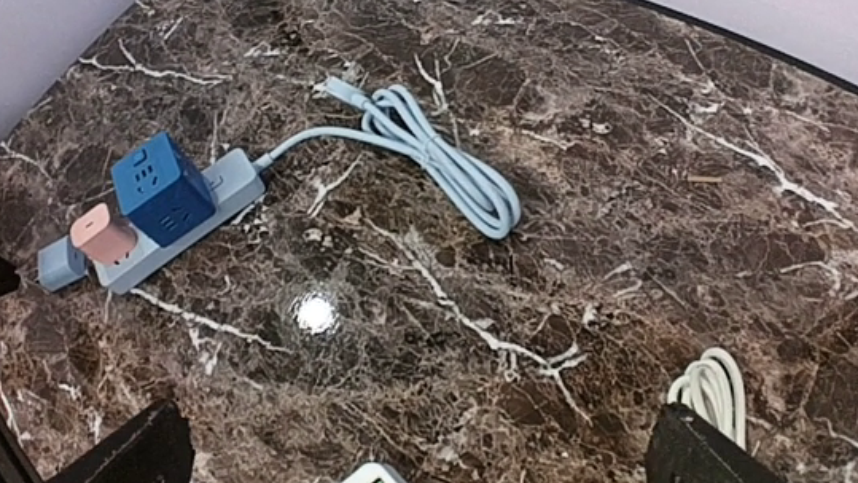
Which vertical rule-of-thirds line is the blue cube socket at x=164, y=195 farther from: right or left?
A) left
B) right
B) right
If grasping right here misses the blue cube socket, was the gripper too far to the left or right in the camera view?
A) right
B) left
A) right
